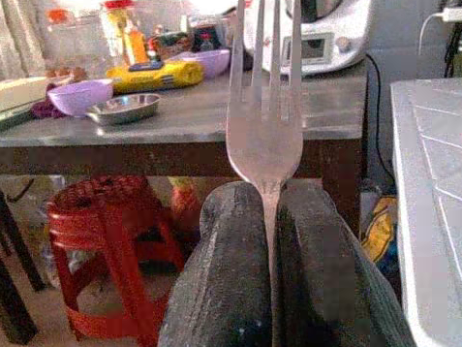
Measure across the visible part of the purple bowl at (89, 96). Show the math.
Actual size ≈ 12.7 cm
Opposite edges: (54, 105), (112, 92)
Size in pixels = sqrt((112 - 54)^2 + (105 - 92)^2) = 59 px
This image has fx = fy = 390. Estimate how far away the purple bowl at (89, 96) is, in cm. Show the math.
Depth = focal length * actual size / size in pixels = 390 * 12.7 / 59 = 83.9 cm
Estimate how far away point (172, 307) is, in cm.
6.3
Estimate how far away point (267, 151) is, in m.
0.116
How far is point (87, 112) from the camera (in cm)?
78.4
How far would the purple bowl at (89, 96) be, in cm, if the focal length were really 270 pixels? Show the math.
Depth = focal length * actual size / size in pixels = 270 * 12.7 / 59 = 58.1 cm
